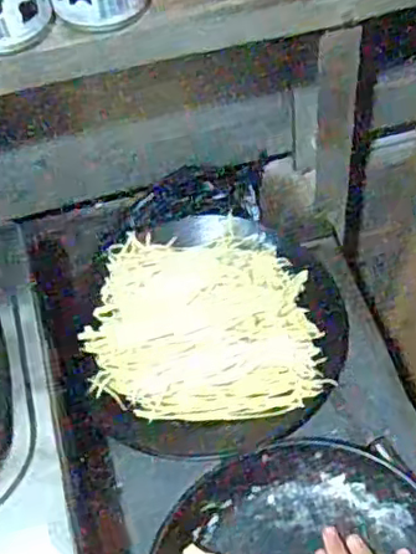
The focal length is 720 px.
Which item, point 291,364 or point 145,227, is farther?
point 145,227

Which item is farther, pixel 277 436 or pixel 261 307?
pixel 261 307

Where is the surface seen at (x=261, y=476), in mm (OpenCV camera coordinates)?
(47, 173, 619)

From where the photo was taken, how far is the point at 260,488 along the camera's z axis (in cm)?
61.5

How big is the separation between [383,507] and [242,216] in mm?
330

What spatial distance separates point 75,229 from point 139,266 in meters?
0.075

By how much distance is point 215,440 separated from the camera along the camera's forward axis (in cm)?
64.1

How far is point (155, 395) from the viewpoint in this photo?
2.234 feet

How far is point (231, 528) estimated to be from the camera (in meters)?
0.602

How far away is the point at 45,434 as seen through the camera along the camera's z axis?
1.859 feet

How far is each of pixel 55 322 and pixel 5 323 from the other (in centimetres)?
9.9

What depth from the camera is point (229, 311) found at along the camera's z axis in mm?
710

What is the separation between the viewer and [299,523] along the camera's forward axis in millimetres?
602

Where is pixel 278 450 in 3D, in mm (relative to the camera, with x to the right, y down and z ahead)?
(63, 153, 626)

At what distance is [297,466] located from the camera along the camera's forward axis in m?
0.619

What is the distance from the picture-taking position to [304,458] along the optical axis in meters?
0.621

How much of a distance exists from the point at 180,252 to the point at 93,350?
131mm

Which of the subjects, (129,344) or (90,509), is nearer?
(90,509)

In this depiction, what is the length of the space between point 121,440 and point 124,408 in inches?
1.29

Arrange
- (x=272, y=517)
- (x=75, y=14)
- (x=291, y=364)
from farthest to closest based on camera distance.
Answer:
1. (x=291, y=364)
2. (x=272, y=517)
3. (x=75, y=14)

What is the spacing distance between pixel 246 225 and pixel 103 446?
0.268 meters

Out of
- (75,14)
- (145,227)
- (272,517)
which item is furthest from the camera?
(145,227)

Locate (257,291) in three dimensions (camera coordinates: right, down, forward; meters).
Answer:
(0.050, 0.015, 0.715)
